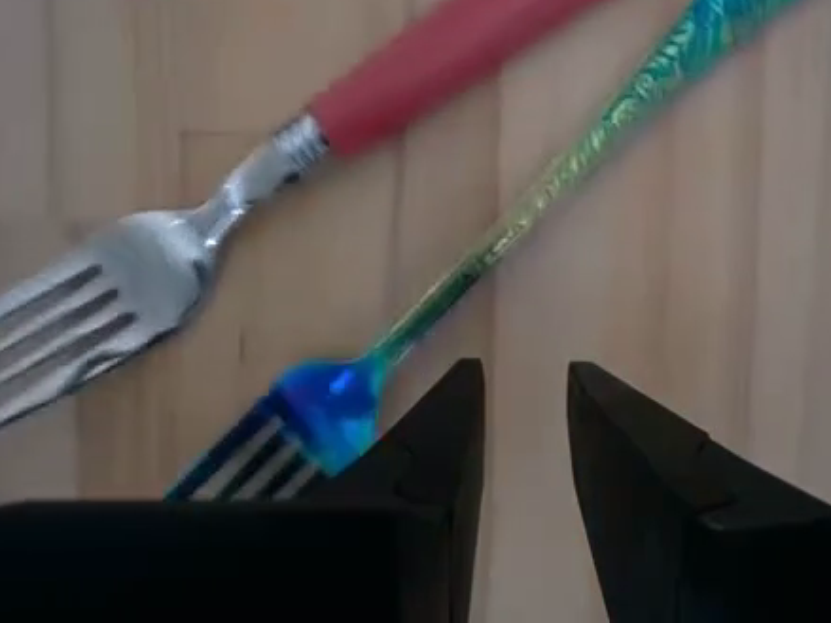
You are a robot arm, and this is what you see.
Query: left or right for the fork seen at (x=99, y=307)
Result: Left.
